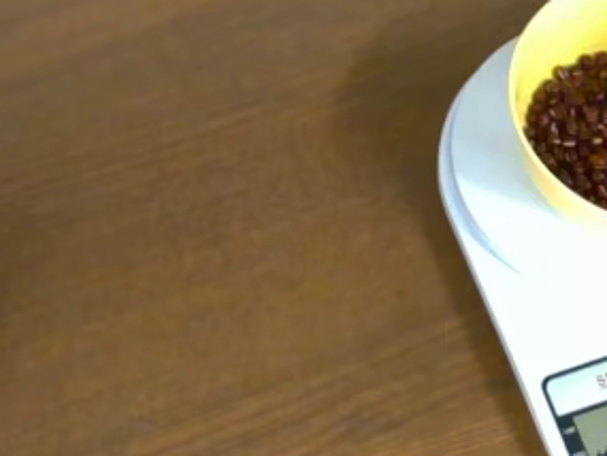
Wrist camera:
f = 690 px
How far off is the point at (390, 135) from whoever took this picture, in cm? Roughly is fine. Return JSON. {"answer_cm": 38}
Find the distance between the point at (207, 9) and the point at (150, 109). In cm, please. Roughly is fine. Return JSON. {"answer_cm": 8}
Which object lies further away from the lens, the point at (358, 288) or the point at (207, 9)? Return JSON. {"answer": "point at (207, 9)"}
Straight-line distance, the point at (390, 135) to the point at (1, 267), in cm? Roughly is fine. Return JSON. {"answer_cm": 23}
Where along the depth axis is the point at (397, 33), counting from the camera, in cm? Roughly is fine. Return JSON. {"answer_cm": 40}
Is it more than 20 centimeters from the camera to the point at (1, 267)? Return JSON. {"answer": true}
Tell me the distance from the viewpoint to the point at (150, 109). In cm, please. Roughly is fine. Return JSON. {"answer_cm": 41}
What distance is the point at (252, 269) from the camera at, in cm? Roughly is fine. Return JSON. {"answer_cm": 36}
